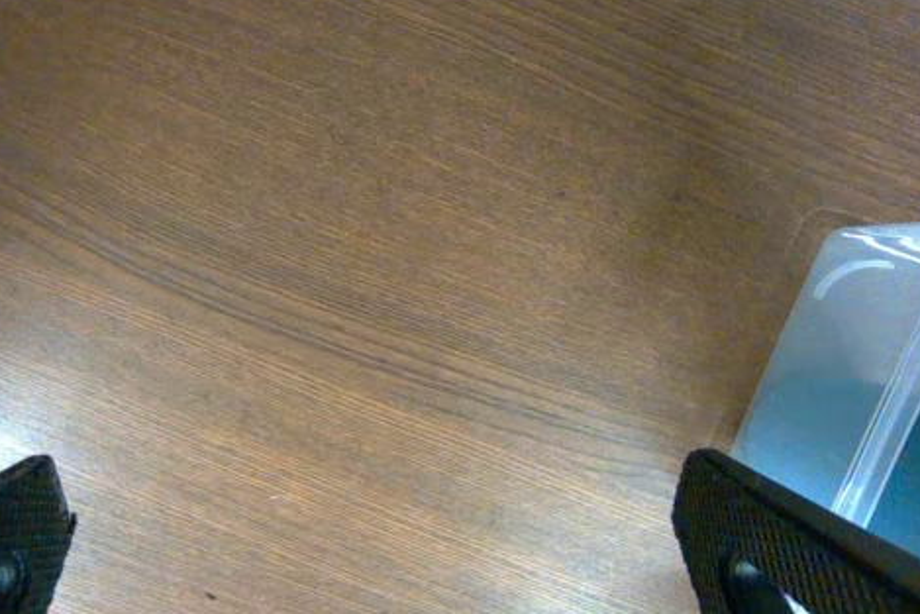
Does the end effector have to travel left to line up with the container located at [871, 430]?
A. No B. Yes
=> A
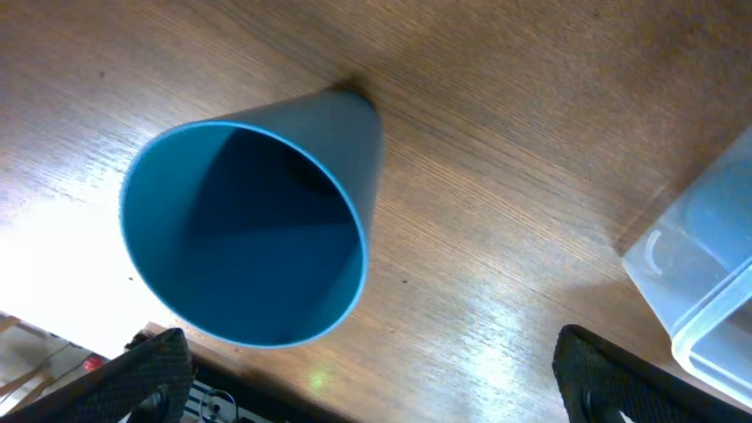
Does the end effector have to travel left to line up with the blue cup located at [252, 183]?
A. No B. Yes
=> B
